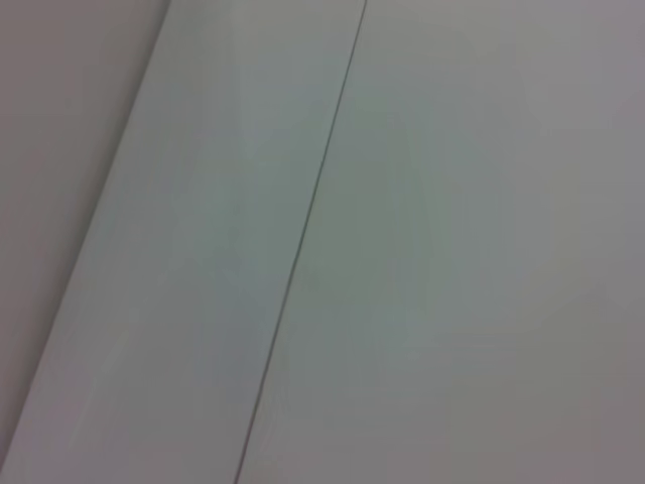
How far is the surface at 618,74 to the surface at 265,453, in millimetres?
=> 406 millimetres.
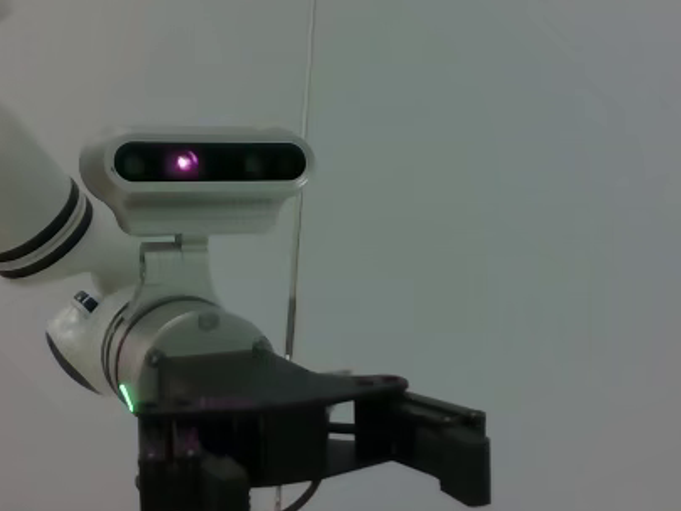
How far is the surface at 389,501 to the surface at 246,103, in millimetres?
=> 314 millimetres.
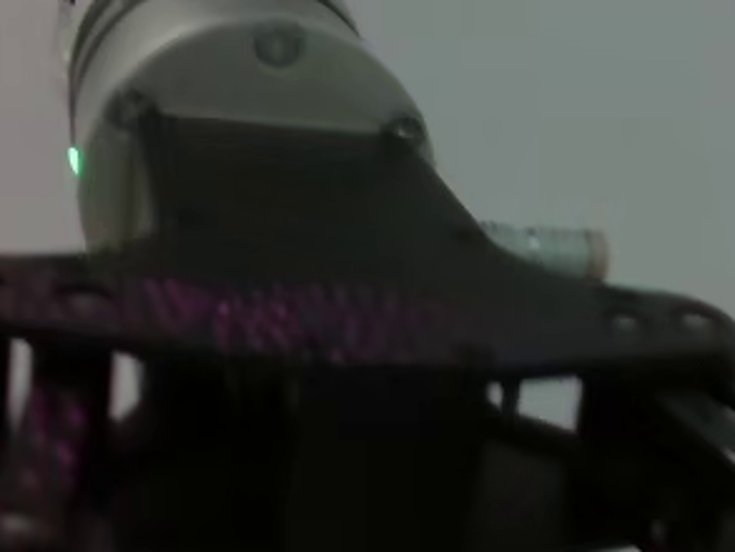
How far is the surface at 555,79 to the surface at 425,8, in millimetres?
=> 73 millimetres.
